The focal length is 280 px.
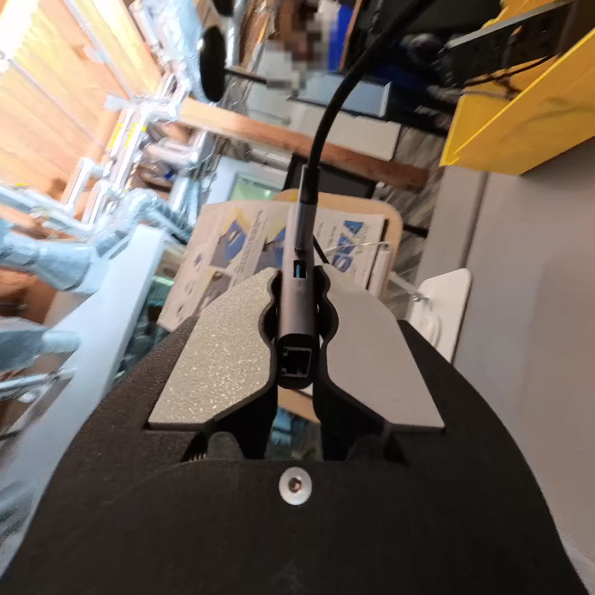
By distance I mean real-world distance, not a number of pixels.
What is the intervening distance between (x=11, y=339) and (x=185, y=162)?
224.3 centimetres

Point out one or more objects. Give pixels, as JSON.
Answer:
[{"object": "USB cable", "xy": [330, 113]}]

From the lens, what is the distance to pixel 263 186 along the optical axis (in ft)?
14.252

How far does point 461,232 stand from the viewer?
484 millimetres

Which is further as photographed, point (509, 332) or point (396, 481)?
point (509, 332)

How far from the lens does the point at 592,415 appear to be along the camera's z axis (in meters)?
0.215

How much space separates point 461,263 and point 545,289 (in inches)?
6.95

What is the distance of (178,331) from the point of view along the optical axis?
8.8cm

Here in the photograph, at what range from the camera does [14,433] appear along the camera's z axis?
250.3 cm

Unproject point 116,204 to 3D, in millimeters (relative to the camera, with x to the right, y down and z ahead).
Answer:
(-1917, -997, 2953)

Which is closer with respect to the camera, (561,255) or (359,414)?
(359,414)

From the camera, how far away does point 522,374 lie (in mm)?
285

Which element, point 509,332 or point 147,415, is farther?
point 509,332

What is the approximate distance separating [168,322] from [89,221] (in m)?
2.474

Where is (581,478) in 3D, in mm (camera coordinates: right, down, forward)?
(209, 133, 211)

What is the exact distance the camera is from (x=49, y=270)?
2192 millimetres

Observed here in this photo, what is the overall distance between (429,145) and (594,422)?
3752 millimetres

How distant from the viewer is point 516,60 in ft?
1.080
